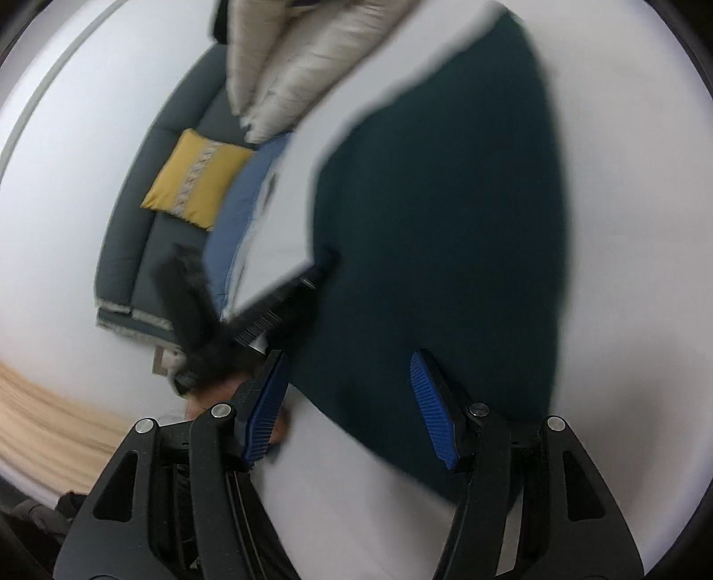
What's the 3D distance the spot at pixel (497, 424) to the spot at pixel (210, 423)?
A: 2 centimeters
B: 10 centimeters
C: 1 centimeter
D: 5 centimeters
B
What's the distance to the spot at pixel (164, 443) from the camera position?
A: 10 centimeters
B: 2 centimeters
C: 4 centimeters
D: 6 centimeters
D
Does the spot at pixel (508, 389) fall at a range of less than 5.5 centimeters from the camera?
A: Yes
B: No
B
